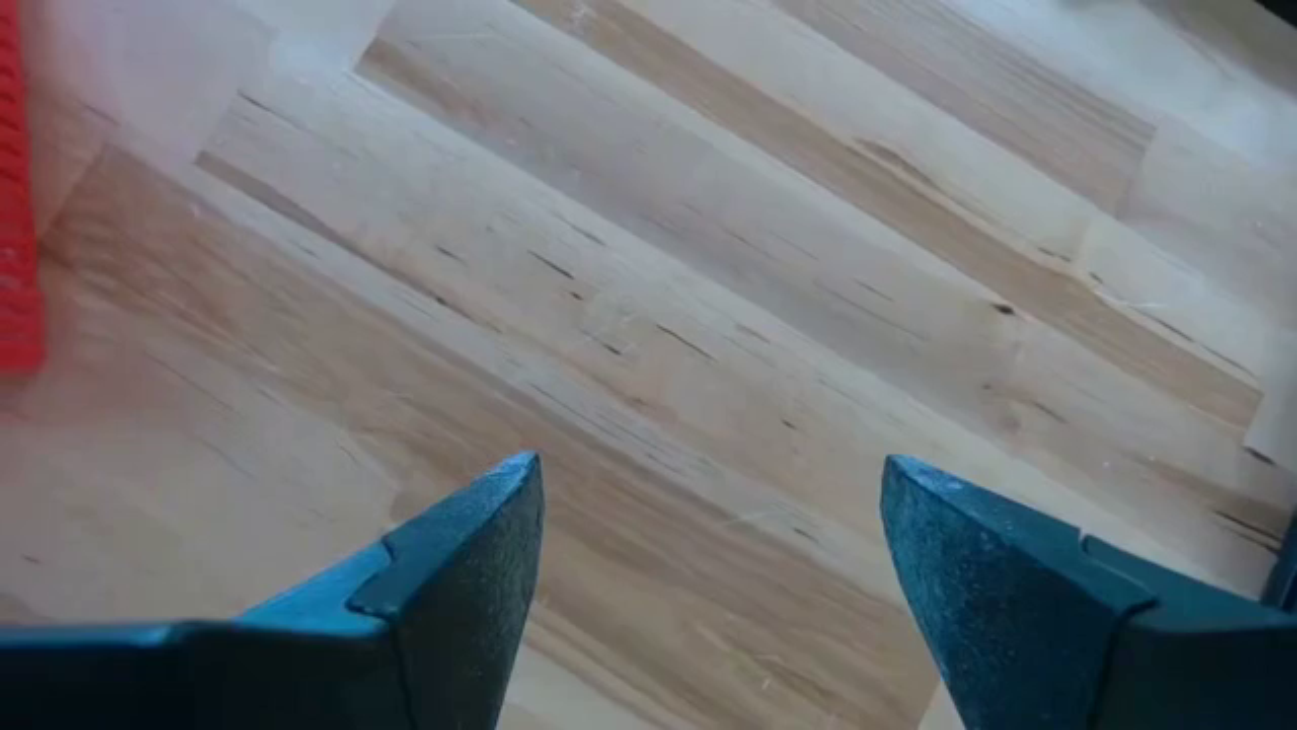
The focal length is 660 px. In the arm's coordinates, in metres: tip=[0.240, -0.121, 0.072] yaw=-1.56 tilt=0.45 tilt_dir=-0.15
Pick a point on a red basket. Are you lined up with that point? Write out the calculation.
Red basket: at (21, 290)
Where the gripper would land: (674, 454)
Error right in the picture ≈ -0.172 m
Error up in the picture ≈ 0.043 m
Picture right, in the arm's axes = (cos(yaw), sin(yaw)) = (cos(-1.56), sin(-1.56)) = (0.011, -1.000)
Picture up, in the arm's axes = (-sin(yaw), cos(yaw)) = (1.000, 0.011)
Move = error right · picture right + error up · picture up = -0.172 · (0.011, -1.000) + 0.043 · (1.000, 0.011) = (0.041, 0.172) m
New position = tip + move = (0.240, -0.121) + (0.041, 0.172) = (0.281, 0.051) m
Distance to move = √(0.041² + 0.172²) = 0.177 m
Lined up (within 0.02 m)? 0.177 ≥ 0.02, so no
